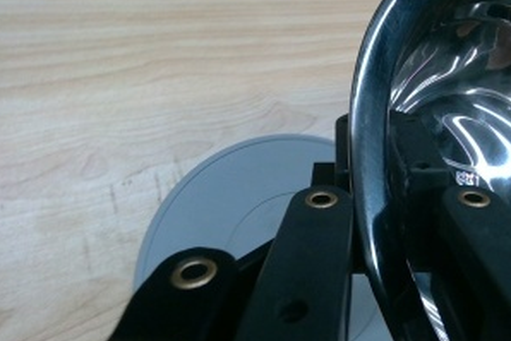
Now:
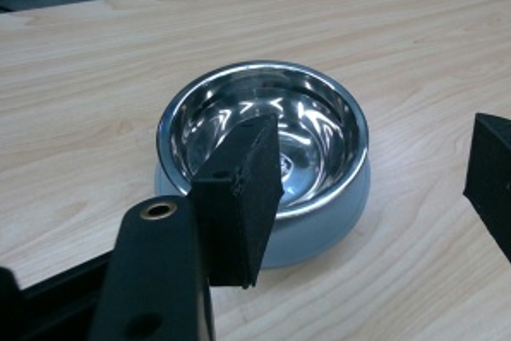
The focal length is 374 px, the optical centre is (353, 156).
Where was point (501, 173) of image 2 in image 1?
on the gripper
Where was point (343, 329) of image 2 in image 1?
out of view
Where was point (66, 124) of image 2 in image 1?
out of view
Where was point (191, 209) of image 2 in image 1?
on the gripper
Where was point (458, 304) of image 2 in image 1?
out of view
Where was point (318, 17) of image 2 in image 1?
hidden
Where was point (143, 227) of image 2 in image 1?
on the gripper
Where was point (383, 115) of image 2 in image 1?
hidden
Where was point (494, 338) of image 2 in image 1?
out of view
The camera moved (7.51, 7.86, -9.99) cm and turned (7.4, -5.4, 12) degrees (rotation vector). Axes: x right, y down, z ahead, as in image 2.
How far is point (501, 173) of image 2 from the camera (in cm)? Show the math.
In image 1: it moves with the camera, so can't triangulate
Depth ≈ 9.3 cm
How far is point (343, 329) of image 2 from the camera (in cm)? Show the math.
In image 1: out of view, so can't triangulate
Depth ≈ 22.8 cm
